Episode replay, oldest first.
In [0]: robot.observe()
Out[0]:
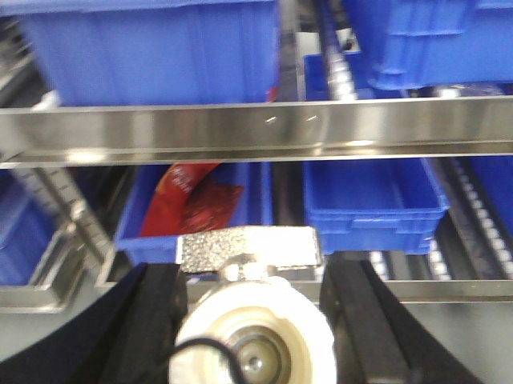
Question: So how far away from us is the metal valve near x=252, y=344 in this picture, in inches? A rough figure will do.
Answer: 4 inches, roughly.

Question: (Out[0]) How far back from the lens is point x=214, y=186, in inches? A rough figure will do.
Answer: 41 inches from the camera.

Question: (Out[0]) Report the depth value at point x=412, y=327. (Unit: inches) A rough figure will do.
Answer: Estimated at 3 inches.

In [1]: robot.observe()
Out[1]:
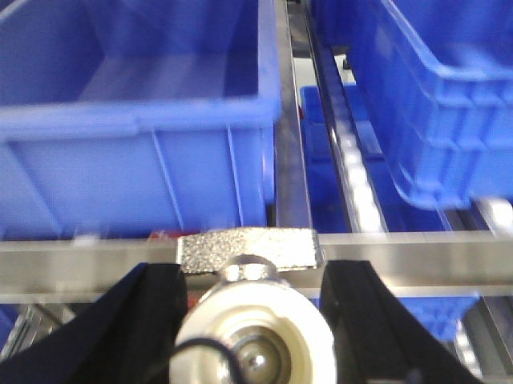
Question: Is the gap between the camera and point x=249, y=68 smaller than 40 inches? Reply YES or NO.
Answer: YES

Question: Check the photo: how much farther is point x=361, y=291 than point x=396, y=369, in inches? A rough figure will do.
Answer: It's 1 inch deeper.

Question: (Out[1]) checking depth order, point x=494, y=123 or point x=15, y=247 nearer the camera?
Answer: Going with point x=494, y=123.

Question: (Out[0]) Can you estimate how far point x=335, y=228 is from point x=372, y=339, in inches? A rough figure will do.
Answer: I'd say 34 inches.

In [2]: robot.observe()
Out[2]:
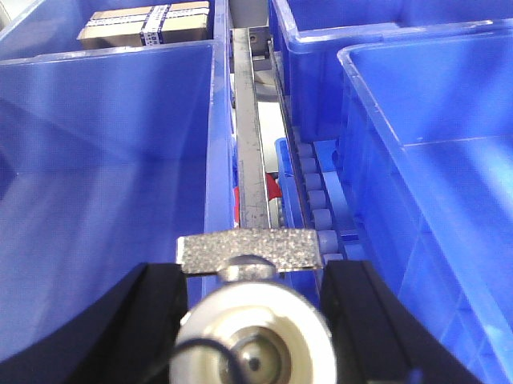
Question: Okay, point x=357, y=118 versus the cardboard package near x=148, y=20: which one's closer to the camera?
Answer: Point x=357, y=118, by the look of it.

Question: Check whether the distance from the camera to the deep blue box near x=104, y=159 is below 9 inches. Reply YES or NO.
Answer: NO

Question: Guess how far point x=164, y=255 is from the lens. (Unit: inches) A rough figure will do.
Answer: 18 inches, roughly.

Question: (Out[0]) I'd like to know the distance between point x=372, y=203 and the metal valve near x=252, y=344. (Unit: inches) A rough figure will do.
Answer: ~38 inches

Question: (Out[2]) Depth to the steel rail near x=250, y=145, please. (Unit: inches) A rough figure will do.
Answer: Estimated at 23 inches.

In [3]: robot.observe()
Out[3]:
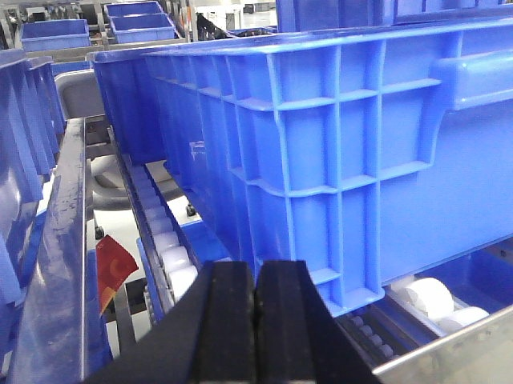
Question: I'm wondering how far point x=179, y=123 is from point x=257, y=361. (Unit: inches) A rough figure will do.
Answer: Somewhere around 14 inches.

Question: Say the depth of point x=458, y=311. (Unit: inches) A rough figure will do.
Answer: Around 12 inches.

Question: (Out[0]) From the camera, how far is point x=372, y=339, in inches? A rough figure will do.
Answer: Roughly 3 inches from the viewpoint.

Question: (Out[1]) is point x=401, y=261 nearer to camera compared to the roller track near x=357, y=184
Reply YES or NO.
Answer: YES

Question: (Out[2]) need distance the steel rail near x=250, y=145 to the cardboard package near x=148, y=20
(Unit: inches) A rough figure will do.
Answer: I'd say 13 inches.

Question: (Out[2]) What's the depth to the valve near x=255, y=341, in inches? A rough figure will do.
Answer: That's 4 inches.

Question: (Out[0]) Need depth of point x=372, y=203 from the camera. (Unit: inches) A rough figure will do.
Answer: Point x=372, y=203 sits about 40 inches away.

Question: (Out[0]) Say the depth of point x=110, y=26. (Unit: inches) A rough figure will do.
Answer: Roughly 20 inches.

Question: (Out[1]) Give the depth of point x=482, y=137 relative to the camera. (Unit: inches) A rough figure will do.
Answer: Approximately 15 inches.

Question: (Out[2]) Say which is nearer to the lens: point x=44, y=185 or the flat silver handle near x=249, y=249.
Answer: Should be the flat silver handle near x=249, y=249.

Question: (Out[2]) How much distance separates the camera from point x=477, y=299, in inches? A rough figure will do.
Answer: 9 inches or so.

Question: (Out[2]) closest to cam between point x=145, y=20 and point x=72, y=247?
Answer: That's point x=72, y=247.

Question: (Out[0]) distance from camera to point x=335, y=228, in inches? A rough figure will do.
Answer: Roughly 36 inches.

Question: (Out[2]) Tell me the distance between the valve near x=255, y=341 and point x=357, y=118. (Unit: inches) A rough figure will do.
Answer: I'd say 14 inches.

